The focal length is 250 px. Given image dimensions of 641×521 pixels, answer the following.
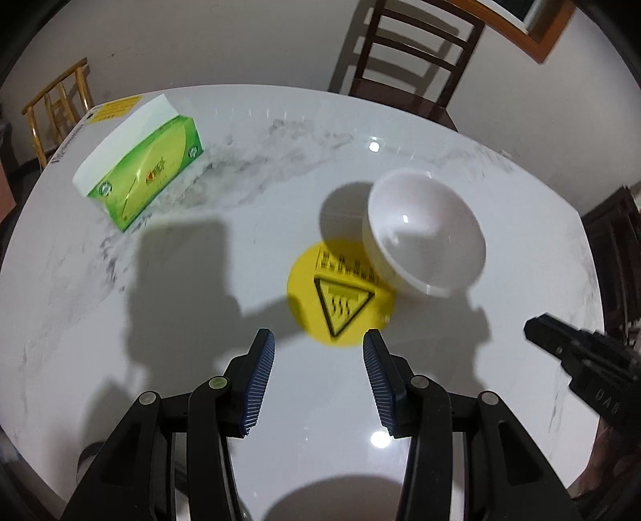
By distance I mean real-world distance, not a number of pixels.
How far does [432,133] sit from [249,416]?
429 mm

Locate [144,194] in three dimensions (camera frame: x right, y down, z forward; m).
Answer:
(-0.176, -0.078, 0.194)

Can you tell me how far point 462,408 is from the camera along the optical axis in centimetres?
6.2

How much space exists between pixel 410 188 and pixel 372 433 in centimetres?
21.7

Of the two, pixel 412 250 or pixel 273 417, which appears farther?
pixel 412 250

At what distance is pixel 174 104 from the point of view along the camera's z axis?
28.1cm

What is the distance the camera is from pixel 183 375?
0.553ft

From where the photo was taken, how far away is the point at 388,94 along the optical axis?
61.4 cm

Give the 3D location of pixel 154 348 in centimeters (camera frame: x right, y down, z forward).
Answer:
(-14.2, 6.6, 17.1)

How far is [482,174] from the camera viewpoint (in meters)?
0.314

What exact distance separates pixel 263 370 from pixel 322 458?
0.134m

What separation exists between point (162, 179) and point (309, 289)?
191 mm

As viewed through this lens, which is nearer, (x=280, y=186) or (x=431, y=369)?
(x=431, y=369)

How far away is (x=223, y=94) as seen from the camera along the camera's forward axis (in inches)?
11.66

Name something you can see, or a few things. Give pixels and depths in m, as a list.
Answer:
- yellow sticker (341, 301): 0.210 m

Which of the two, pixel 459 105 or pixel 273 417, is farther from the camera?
pixel 459 105

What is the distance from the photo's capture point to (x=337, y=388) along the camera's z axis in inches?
7.25

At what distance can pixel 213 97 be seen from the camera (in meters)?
0.292
